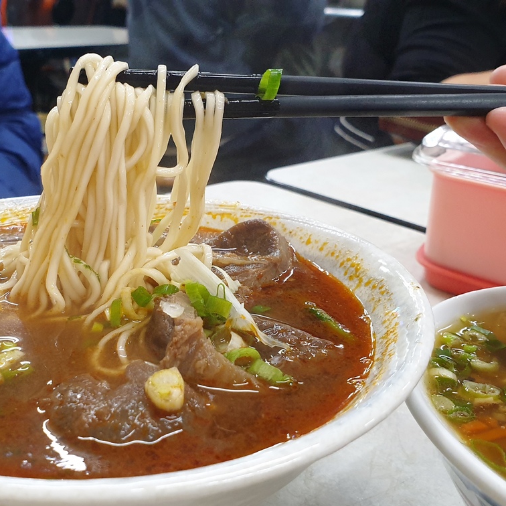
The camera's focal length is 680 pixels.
Q1. Camera distance of the chopped green onion located at 268,373, in centimetres?
A1. 23.0 cm

Q2. how much further back is the noodle bundle located at 112,192 compared to the braised beef located at 115,408
Use centimetres.
A2. 6.1 cm

Q3. Estimate the camera's range to the spot at 326,439. Use centimetres.
A3. 17.9 cm

Q4. How much farther from the camera is the spot at 494,267 than the spot at 260,438, in centimetres?
A4. 13.1 cm

